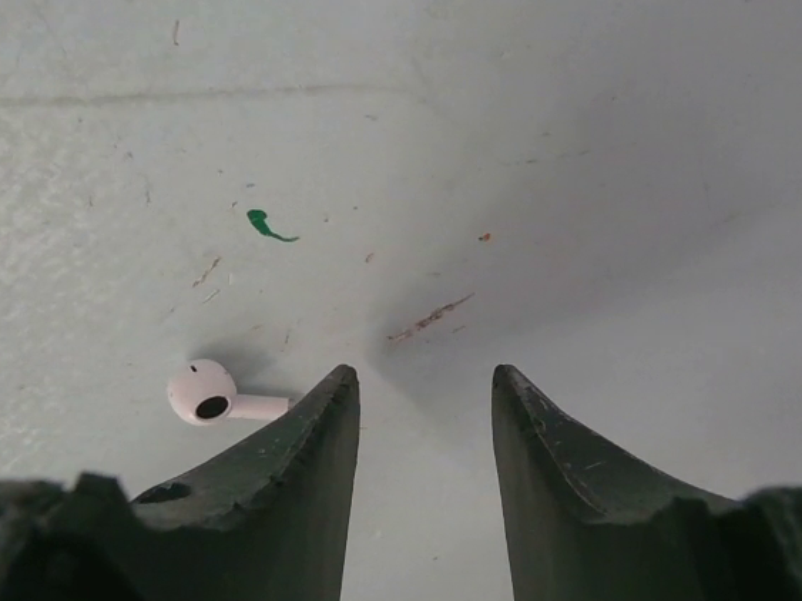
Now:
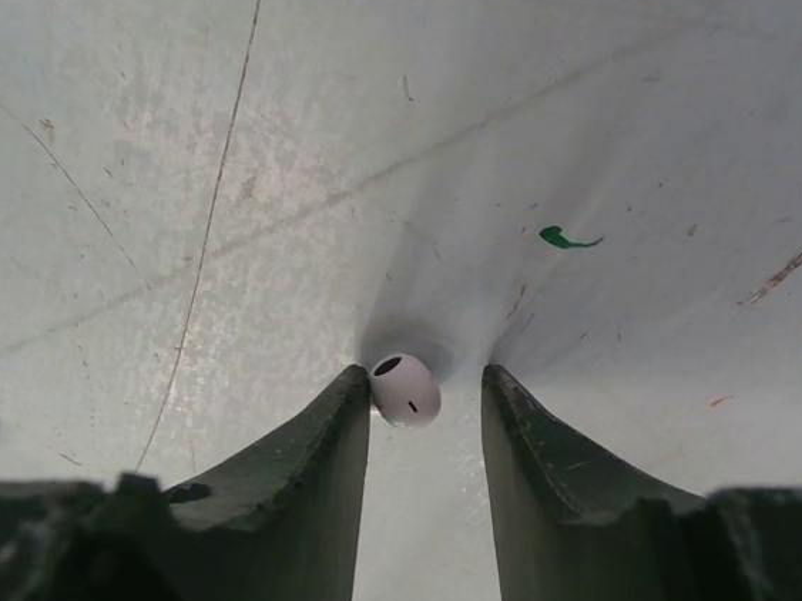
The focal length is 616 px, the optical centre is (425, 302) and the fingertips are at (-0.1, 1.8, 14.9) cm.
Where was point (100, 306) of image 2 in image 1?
out of view
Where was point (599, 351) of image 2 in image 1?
[266, 346]
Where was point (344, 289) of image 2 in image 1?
[37, 197]
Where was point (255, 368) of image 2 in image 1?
out of view
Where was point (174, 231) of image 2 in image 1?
out of view
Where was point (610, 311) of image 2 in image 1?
[286, 309]
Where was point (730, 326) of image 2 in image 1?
[378, 357]
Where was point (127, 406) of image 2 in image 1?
out of view
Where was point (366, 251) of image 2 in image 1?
[77, 167]
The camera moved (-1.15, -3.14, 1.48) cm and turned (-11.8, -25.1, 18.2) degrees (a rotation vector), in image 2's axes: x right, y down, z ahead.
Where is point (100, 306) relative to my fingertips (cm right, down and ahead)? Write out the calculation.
Match in image 1: out of view, so can't triangulate
Depth: about 14.4 cm
Right of the camera = (x - centre x) * depth / focal length = (100 - 425) * 14.4 / 616 = -7.6 cm
Down from the camera = (y - centre y) * depth / focal length = (306 - 302) * 14.4 / 616 = 0.1 cm
Offset = (right, down, depth) - fingertips = (-7.6, 0.1, 14.4) - (-0.1, 1.8, 14.9) = (-7.5, -1.7, -0.5) cm
Between the fingers? no
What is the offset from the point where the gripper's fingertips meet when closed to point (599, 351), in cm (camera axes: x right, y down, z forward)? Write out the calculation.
Match in image 1: (266, 346)
Lens distortion: small
With the camera's turn undone = (266, 346) rotated by (11.8, 25.1, -18.2) degrees = (538, 223)
Parallax in y = 223 - 351 = -128 px
Pixels from centre = 223 - 302 = -79 px
Depth = (focal length * move down - pixels from centre * move ahead) / parallax = (616 * (-3.14) - (-79) * 1.48) / (-128) = (-1934.24 - (-116.92)) / (-128) = -1817.32 / (-128) = 14.2 cm
Right of the camera = (x - centre x) * depth / focal length = (599 - 425) * 14.2 / 616 = 4.0 cm
Down from the camera = (y - centre y) * depth / focal length = (351 - 302) * 14.2 / 616 = 1.1 cm
Offset = (right, down, depth) - fingertips = (4.0, 1.1, 14.2) - (-0.1, 1.8, 14.9) = (4.1, -0.7, -0.7) cm
Between the fingers? maybe
